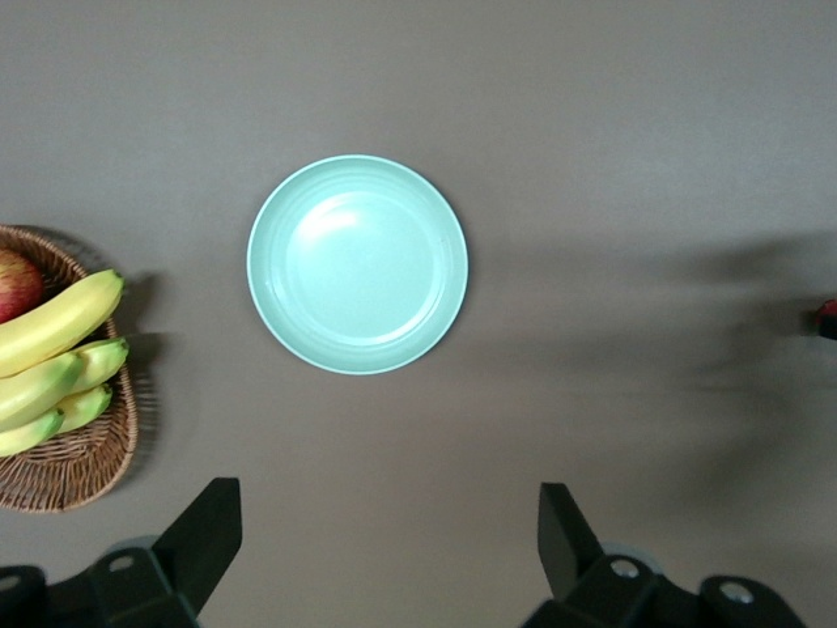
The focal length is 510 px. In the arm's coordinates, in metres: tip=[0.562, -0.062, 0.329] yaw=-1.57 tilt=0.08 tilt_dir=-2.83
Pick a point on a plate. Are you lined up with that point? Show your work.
Plate: at (358, 254)
Spot straight below the gripper: (403, 329)
Gap right in the image ≈ -0.039 m
Gap up in the image ≈ 0.072 m
Image right, in the arm's axes = (cos(yaw), sin(yaw)) = (cos(-1.57), sin(-1.57)) = (0.001, -1.000)
Image up, in the arm's axes = (-sin(yaw), cos(yaw)) = (1.000, 0.001)
Move = gap right · image right + gap up · image up = -0.039 · (0.001, -1.000) + 0.072 · (1.000, 0.001) = (0.072, 0.039) m
Goal = tip + move = (0.562, -0.062) + (0.072, 0.039) = (0.634, -0.023) m
Length of the move = √(0.072² + 0.039²) = 0.082 m
Lined up (within 0.02 m)? 0.082 ≥ 0.02, so no
